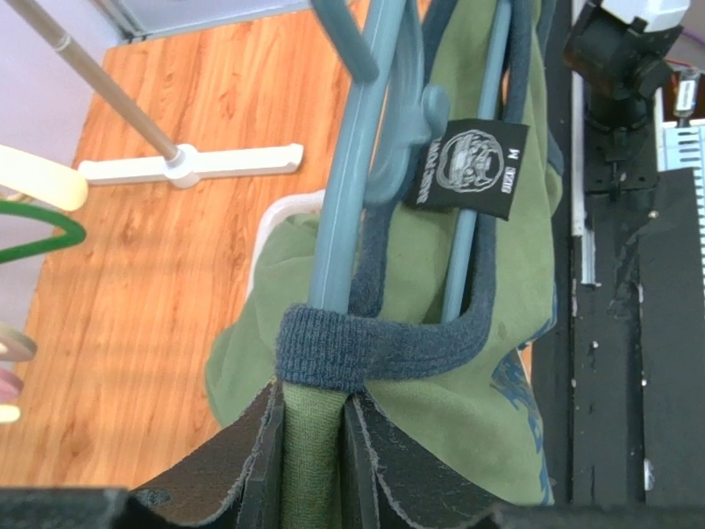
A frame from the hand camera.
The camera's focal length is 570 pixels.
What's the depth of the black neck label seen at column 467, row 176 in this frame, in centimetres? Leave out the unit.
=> 17.3
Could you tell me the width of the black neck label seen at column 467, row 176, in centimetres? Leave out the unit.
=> 3.0
